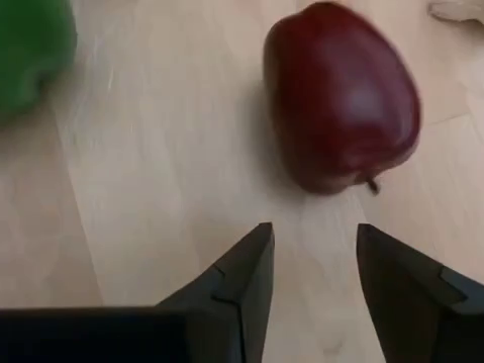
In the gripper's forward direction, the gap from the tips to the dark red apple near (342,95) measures 0.036 m.
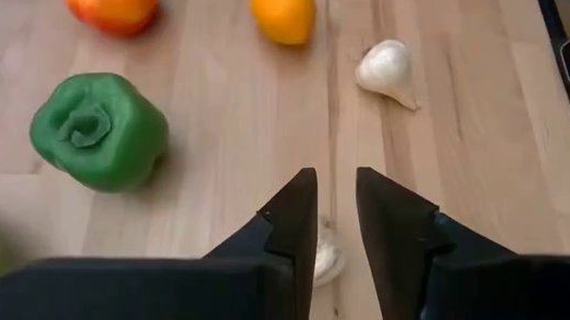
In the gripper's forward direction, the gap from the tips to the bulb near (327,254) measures 0.116 m.
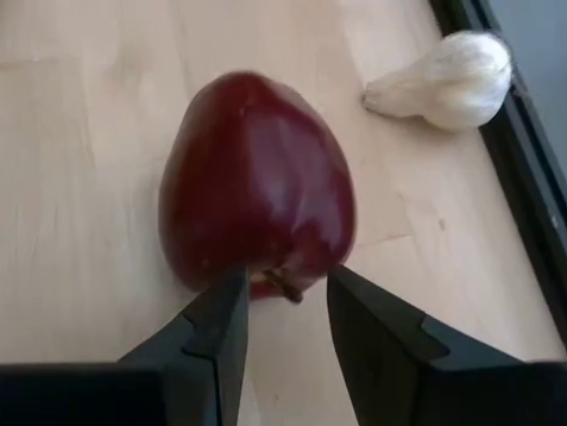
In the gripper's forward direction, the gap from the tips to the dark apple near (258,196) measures 0.012 m.
